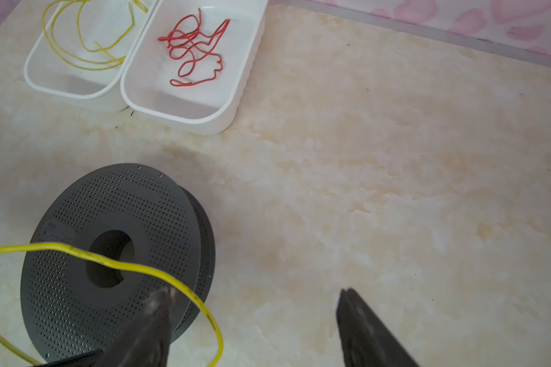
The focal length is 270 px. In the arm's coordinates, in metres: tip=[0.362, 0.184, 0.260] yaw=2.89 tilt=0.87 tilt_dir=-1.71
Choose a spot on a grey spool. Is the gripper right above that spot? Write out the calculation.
Grey spool: pixel (122, 213)
Where the gripper would land: (278, 281)
Offset right in the picture ≈ -0.168 m
Offset up in the picture ≈ 0.067 m
Picture right, in the arm's axes = (cos(yaw), sin(yaw)) = (cos(2.89), sin(2.89)) = (-0.969, 0.249)
Picture up, in the arm's axes = (-sin(yaw), cos(yaw)) = (-0.249, -0.969)
Move = offset right × picture right + offset up × picture up = -0.168 × (-0.969, 0.249) + 0.067 × (-0.249, -0.969) = (0.146, -0.107) m
New position = tip + move = (0.362, 0.184) + (0.146, -0.107) = (0.508, 0.077) m
Distance to move = √(0.146² + (-0.107)²) = 0.181 m
Lined up (within 0.02 m)? 0.181 ≥ 0.02, so no
